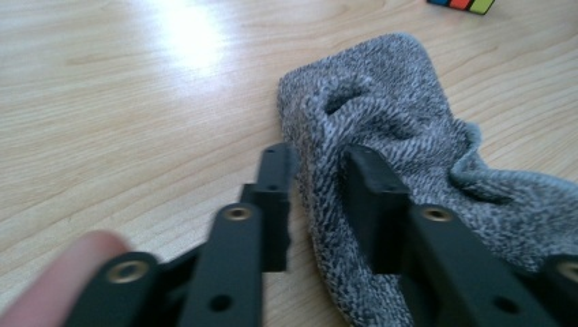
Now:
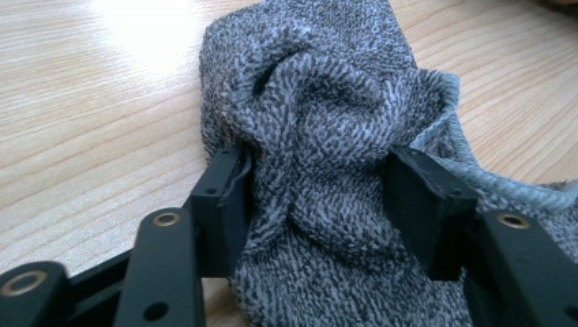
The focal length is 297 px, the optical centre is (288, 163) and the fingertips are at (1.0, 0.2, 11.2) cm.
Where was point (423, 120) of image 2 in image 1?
[456, 153]
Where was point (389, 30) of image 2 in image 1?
[427, 84]
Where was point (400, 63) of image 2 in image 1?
[435, 111]
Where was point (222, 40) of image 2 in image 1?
[300, 82]
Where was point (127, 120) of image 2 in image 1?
[223, 150]
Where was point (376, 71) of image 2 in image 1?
[419, 117]
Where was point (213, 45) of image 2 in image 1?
[291, 87]
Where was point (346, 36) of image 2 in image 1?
[391, 89]
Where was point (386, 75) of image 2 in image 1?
[423, 120]
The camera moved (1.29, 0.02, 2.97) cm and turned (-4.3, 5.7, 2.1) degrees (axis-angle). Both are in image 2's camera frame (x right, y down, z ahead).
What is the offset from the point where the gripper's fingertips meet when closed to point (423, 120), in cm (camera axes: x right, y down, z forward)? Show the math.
In image 1: (456, 153)
Lens distortion: small
With the camera's turn undone = (456, 153) rotated by (4.3, -5.7, -2.1) degrees = (419, 126)
Shift in y = 126 - 120 = 6 px, too small to triangulate
Estimated depth ≈ 10.5 cm
Right of the camera = (x - centre x) · depth / focal length = (423 - 288) · 10.5 / 297 = 4.8 cm
Down from the camera = (y - centre y) · depth / focal length = (120 - 163) · 10.5 / 297 = -1.5 cm
Offset = (right, down, depth) - fingertips = (4.8, -1.5, 10.5) - (1.0, 0.2, 11.2) = (3.8, -1.7, -0.7) cm
Between the fingers? no
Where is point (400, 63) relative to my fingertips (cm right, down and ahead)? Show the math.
In image 1: (435, 111)
Lens distortion: small
With the camera's turn undone = (435, 111) rotated by (4.3, -5.7, -2.1) degrees = (400, 86)
Shift in y = 86 - 63 = 23 px
Pixels from centre = 86 - 163 = -77 px
Depth = (focal length · move down - pixels from centre · move ahead) / shift = (297 · 0.02 - (-77) · 2.97) / 23 = (5.94 - (-228.69)) / 23 = 234.63 / 23 = 10.2 cm
Right of the camera = (x - centre x) · depth / focal length = (400 - 288) · 10.2 / 297 = 3.8 cm
Down from the camera = (y - centre y) · depth / focal length = (63 - 163) · 10.2 / 297 = -3.4 cm
Offset = (right, down, depth) - fingertips = (3.8, -3.4, 10.2) - (1.0, 0.2, 11.2) = (2.8, -3.6, -1.0) cm
Between the fingers? no
